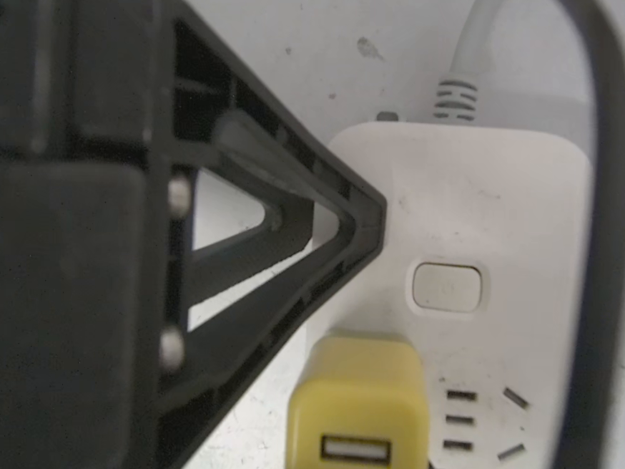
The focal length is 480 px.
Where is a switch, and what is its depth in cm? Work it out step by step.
Position in the image: (446, 286)
Endpoints: (412, 285), (481, 290)
Size in pixels = √((481 − 412)² + (290 − 285)²) = 69 px
Physical size ≈ 2.1 cm
Depth = focal length × physical size / size in pixels = 480 × 2.1 / 69 = 14.6 cm
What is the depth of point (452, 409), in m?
0.144
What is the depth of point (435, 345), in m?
0.140
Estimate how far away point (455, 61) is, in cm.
15.0
